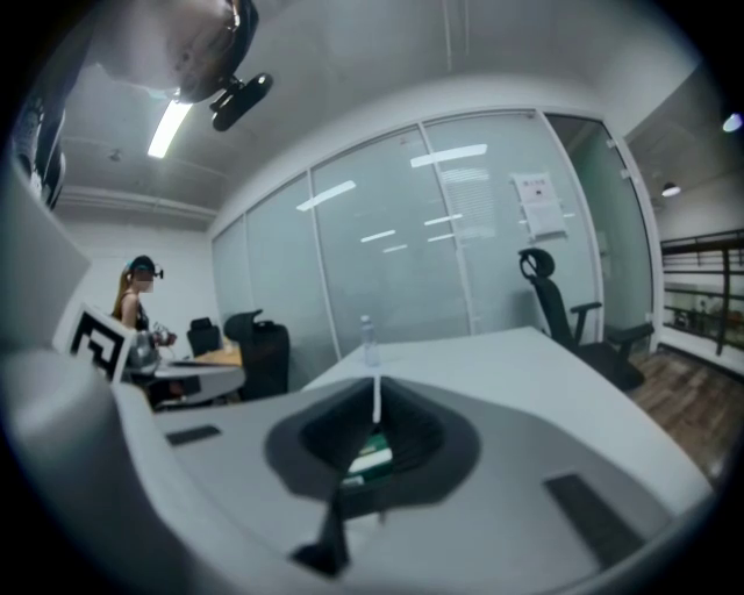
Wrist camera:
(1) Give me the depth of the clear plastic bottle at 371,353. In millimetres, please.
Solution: 749 mm
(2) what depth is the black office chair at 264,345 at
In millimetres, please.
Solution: 763 mm
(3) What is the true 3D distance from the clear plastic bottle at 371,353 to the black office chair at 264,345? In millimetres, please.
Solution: 534 mm
